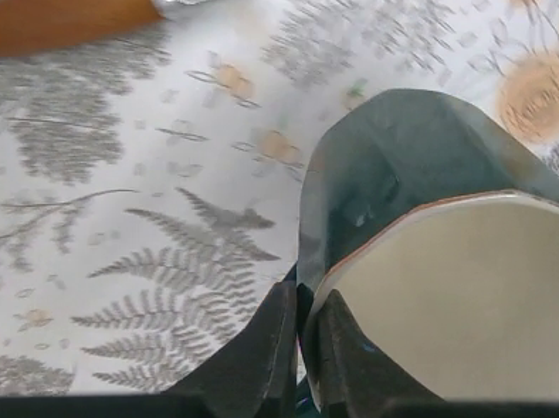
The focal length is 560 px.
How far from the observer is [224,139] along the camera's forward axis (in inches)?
10.38

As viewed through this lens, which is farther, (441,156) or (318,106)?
(318,106)

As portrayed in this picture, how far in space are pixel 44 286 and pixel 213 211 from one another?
0.10m

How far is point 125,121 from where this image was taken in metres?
0.26

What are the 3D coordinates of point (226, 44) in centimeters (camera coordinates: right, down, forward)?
(-2.3, -7.2, 24.8)

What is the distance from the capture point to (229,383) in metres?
0.08

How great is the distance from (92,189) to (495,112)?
19.5 cm

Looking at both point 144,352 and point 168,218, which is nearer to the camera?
point 168,218

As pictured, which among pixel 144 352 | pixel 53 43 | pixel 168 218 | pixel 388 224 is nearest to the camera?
pixel 388 224

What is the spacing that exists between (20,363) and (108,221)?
10.3 cm

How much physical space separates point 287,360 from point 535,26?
0.21 metres

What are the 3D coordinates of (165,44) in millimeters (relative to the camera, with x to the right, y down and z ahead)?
(-49, -71, 248)

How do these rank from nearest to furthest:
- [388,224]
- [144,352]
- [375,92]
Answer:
[388,224], [375,92], [144,352]

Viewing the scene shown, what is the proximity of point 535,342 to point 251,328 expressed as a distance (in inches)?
3.25

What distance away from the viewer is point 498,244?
0.15 m

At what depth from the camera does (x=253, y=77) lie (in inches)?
9.95

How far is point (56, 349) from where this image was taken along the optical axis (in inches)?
12.07

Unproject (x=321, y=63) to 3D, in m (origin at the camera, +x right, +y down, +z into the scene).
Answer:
(0.019, -0.065, 0.251)

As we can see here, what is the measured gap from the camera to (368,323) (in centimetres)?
14.8

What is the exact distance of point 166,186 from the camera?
272mm

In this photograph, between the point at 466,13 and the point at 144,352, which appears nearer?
the point at 466,13

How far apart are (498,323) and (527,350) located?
1.0 centimetres

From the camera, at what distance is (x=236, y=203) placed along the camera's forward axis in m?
0.28
